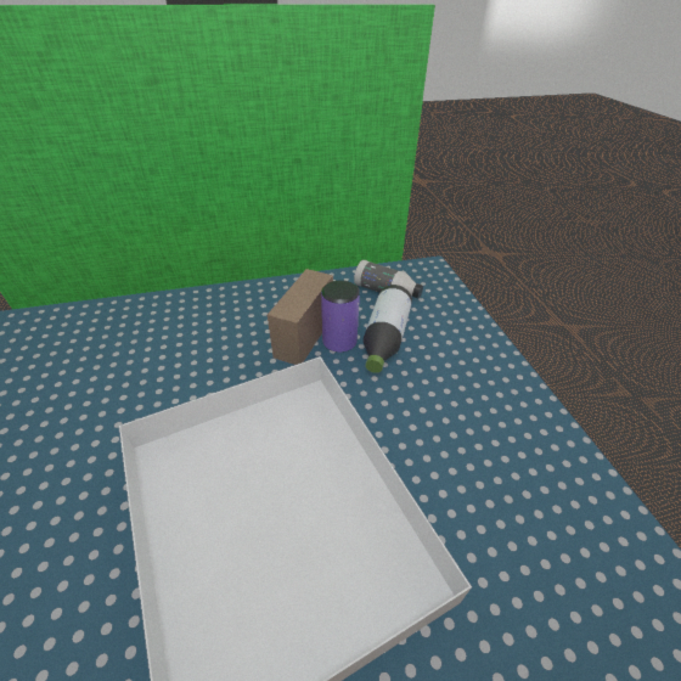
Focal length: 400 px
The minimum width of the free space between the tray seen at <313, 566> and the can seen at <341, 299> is 0.070 m.
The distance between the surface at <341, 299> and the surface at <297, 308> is 0.076 m.
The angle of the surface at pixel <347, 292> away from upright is 88 deg.
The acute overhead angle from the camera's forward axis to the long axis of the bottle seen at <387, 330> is 16 deg.
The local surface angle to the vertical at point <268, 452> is 90 deg.
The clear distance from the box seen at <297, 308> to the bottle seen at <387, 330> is 0.082 m.
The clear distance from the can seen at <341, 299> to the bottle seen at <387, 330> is 0.015 m.
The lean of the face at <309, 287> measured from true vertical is 90 deg.
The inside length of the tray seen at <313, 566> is 0.373 m.
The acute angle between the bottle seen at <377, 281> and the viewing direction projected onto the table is 61 deg.
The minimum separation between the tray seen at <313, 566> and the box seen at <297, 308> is 0.045 m.
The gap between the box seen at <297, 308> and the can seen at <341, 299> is 0.007 m.
